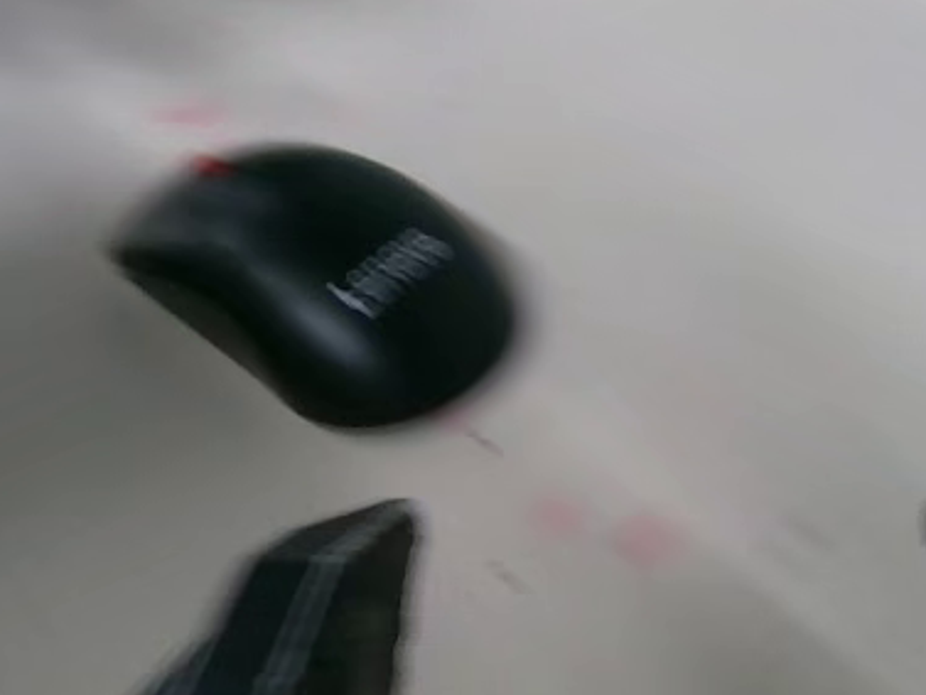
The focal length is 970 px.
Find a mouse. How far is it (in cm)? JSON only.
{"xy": [313, 261], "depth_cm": 21.3}
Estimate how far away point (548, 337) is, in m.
0.230
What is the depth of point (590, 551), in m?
0.185
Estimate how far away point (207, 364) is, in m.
0.241
